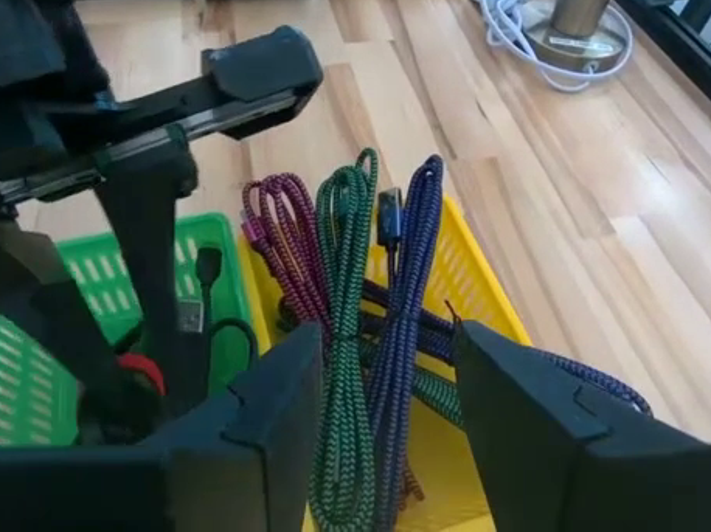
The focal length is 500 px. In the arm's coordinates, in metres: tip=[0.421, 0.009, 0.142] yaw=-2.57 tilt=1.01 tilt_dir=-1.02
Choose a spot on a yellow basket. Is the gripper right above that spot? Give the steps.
Yellow basket: pixel (464, 284)
Where the gripper would land: (364, 465)
Offset right in the image ≈ 0.052 m
Offset up in the image ≈ 0.089 m
Image right, in the arm's axes = (cos(yaw), sin(yaw)) = (cos(-2.57), sin(-2.57)) = (-0.841, -0.541)
Image up, in the arm's axes = (-sin(yaw), cos(yaw)) = (0.541, -0.841)
Move = offset right · image right + offset up · image up = 0.052 · (-0.841, -0.541) + 0.089 · (0.541, -0.841) = (0.004, -0.103) m
Target = tip + move = (0.421, 0.009) + (0.004, -0.103) = (0.425, -0.094) m
Distance to move = √(0.004² + (-0.103)²) = 0.103 m
Lined up (within 0.02 m)? 0.103 ≥ 0.02, so no
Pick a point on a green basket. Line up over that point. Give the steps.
Green basket: pixel (19, 390)
Where the gripper would land: (364, 465)
Offset right in the image ≈ -0.151 m
Offset up in the image ≈ 0.035 m
Image right, in the arm's axes = (cos(yaw), sin(yaw)) = (cos(-2.57), sin(-2.57)) = (-0.841, -0.541)
Image up, in the arm's axes = (-sin(yaw), cos(yaw)) = (0.541, -0.841)
Move = offset right · image right + offset up · image up = -0.151 · (-0.841, -0.541) + 0.035 · (0.541, -0.841) = (0.146, 0.052) m
Target = tip + move = (0.421, 0.009) + (0.146, 0.052) = (0.567, 0.061) m
Distance to move = √(0.146² + 0.052²) = 0.155 m
Lined up before the move (within 0.02 m)? 0.155 ≥ 0.02, so no
